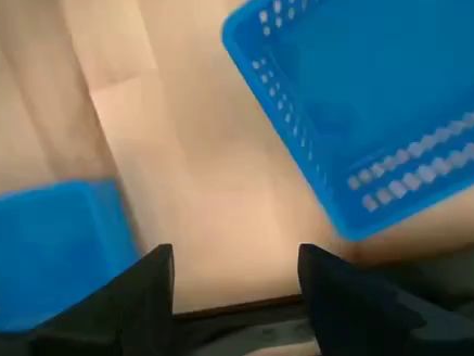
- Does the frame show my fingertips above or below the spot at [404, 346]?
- In the frame, the fingertips are above the spot at [404, 346].
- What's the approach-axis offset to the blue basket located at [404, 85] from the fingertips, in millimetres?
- Roughly 105 mm.
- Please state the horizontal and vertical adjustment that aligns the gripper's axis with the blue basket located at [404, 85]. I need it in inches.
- Shift 3.8 in to the right and 1.8 in up.
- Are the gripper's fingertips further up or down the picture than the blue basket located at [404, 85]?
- In the picture, the gripper's fingertips appear further down.
